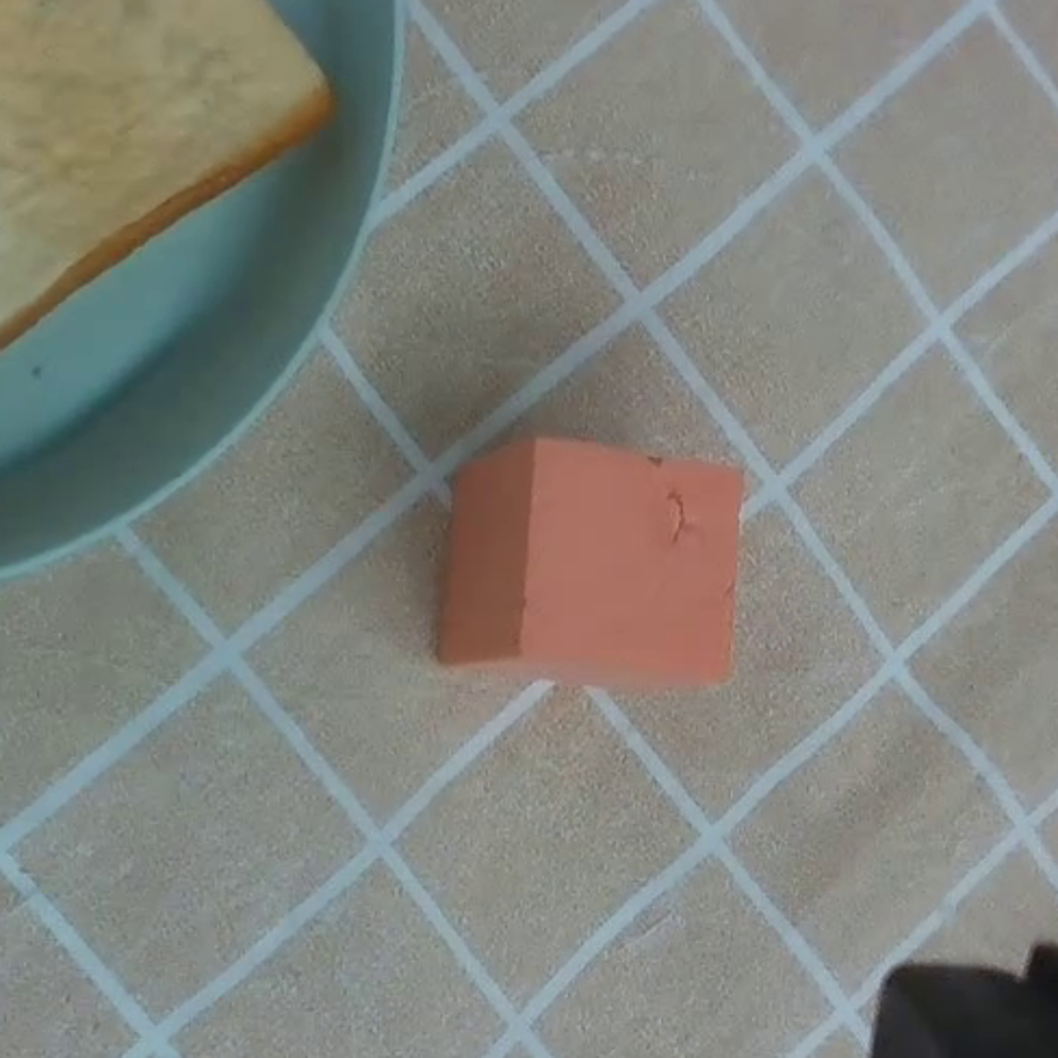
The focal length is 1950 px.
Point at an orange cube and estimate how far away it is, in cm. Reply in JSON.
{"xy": [590, 569], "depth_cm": 30.0}
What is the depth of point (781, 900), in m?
0.343
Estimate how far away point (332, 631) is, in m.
0.323
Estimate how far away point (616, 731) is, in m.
0.336
